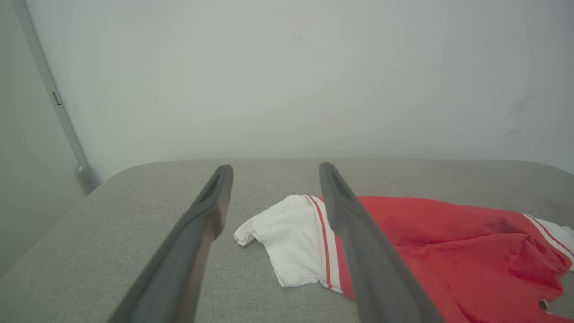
How far does the surface at (282, 91) sit from the surface at (58, 113), in cm? Roughly is fine. Tell me briefly. Answer: approx 62cm
What is the distance between the camera and the surface at (415, 243), in cm? Roughly is fine. Tell me briefly. Answer: It's about 27cm away.
How far away does the surface at (81, 171) sit from the point where this was shot, in cm? Roughly is fine. Tell me briefly. Answer: That's 65cm.
distance from camera to the surface at (282, 91), in cm? Roughly is fine. Tell me briefly. Answer: It's about 60cm away.
Now determine: the surface at (152, 137) or the surface at (224, 278), which is farther from the camera? Tell me briefly. Answer: Farther: the surface at (152, 137)
What's the camera depth reading for the surface at (58, 113), in cm? Roughly is fine. Tell me briefly. Answer: 57cm or so.
